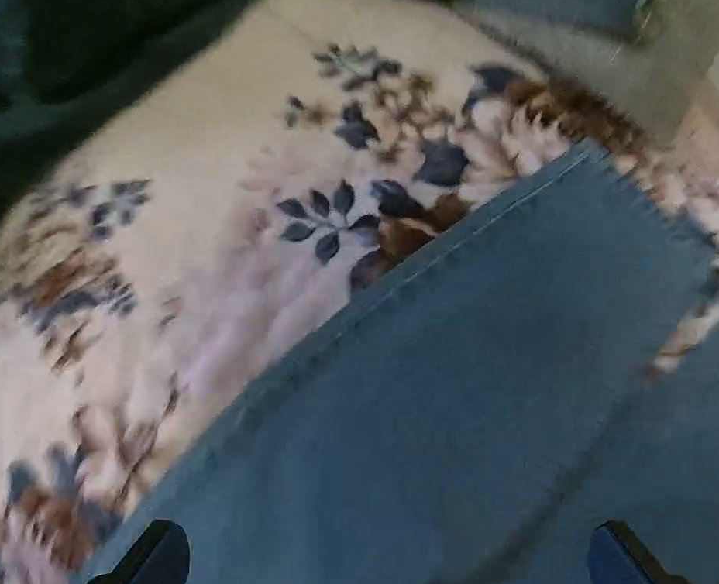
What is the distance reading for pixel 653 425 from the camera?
232 mm

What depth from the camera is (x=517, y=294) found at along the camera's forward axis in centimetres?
27.0

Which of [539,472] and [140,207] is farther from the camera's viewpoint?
[140,207]

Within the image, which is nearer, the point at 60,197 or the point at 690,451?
the point at 690,451

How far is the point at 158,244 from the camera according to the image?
309 millimetres

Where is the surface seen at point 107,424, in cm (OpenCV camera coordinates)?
(-16.8, 7.9, 27.2)

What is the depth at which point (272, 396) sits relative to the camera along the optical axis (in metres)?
0.264

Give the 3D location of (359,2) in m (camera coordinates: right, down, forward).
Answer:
(-0.005, -0.270, 0.378)

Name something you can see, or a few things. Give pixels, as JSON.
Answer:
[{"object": "dark teal blanket", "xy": [29, 39]}]

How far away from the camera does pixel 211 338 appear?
0.283m

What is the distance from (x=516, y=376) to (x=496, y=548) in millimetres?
97

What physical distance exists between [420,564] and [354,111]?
0.990 ft

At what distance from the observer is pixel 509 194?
29.7 cm

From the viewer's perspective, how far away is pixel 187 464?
0.838 ft

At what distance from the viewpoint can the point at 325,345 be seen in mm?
272

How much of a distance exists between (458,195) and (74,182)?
300mm

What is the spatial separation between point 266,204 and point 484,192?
0.468 feet
